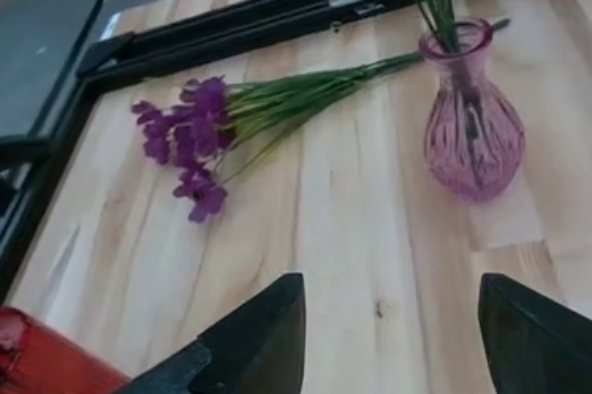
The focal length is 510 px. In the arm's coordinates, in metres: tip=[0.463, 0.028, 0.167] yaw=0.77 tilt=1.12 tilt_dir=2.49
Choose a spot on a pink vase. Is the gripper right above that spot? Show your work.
Pink vase: pixel (470, 127)
Where the gripper would land: below the picture
Offset right in the picture ≈ 0.031 m
Offset up in the picture ≈ 0.167 m
Picture right, in the arm's axes = (cos(yaw), sin(yaw)) = (cos(0.77), sin(0.77)) = (0.718, 0.696)
Picture up, in the arm's axes = (-sin(yaw), cos(yaw)) = (-0.696, 0.718)
Move = offset right × picture right + offset up × picture up = 0.031 × (0.718, 0.696) + 0.167 × (-0.696, 0.718) = (-0.094, 0.141) m
New position = tip + move = (0.463, 0.028) + (-0.094, 0.141) = (0.369, 0.169) m
Length of the move = √((-0.094)² + 0.141²) = 0.169 m
Lined up (within 0.02 m)? 0.169 ≥ 0.02, so no
